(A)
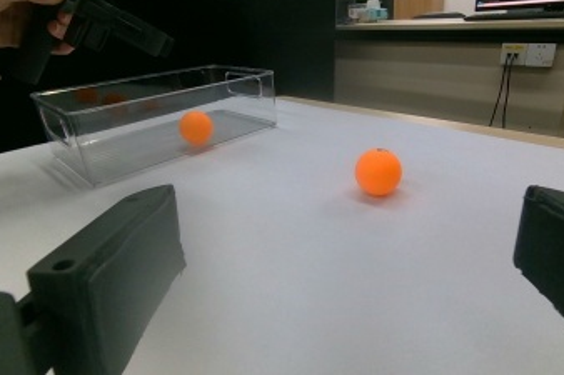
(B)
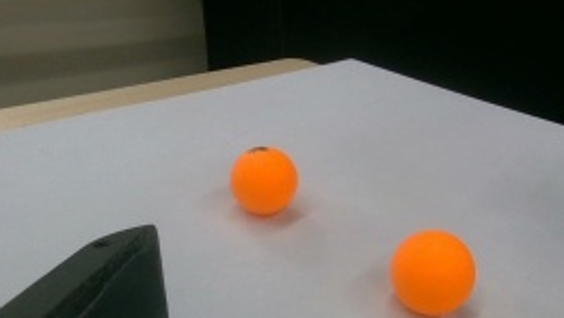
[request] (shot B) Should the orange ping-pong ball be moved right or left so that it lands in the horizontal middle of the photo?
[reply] left
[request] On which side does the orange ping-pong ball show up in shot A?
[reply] right
